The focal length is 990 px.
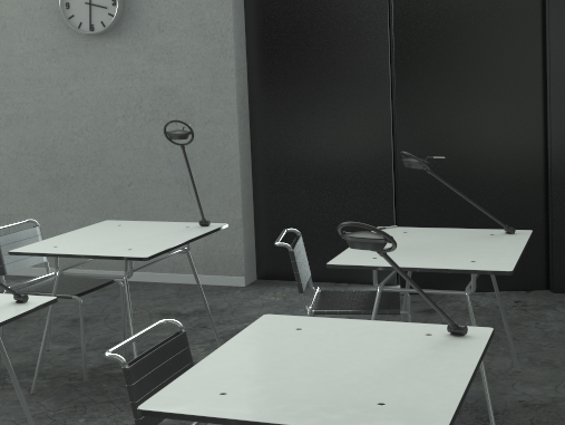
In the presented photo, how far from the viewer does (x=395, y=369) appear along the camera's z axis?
254cm

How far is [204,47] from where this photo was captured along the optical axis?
6.28 m

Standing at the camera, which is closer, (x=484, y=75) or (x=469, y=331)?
(x=469, y=331)

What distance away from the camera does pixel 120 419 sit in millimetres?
4109

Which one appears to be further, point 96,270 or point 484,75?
point 96,270

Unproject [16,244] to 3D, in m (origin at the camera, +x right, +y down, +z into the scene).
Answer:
(-1.30, 0.16, 4.79)

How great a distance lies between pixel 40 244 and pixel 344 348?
217 cm

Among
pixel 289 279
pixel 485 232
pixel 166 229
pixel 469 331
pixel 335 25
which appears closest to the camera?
pixel 469 331

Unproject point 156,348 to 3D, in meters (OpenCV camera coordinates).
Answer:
(-0.35, 0.38, 2.78)

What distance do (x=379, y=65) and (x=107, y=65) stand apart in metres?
1.81

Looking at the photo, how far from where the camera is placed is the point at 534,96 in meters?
5.95

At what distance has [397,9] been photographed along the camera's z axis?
585 centimetres

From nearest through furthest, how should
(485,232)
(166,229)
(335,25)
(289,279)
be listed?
(485,232) < (166,229) < (335,25) < (289,279)

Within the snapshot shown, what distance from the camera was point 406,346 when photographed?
275 cm

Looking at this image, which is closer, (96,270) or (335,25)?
(335,25)

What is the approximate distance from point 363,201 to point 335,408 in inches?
162

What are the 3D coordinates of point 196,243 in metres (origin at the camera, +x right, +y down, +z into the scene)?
(-0.57, 0.21, 6.53)

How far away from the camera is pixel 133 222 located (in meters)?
5.06

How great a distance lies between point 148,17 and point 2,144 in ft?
4.77

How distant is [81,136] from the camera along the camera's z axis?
6.67 metres

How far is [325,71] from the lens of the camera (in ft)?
20.6

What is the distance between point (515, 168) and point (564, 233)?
0.47 metres

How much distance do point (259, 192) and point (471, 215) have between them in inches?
55.0
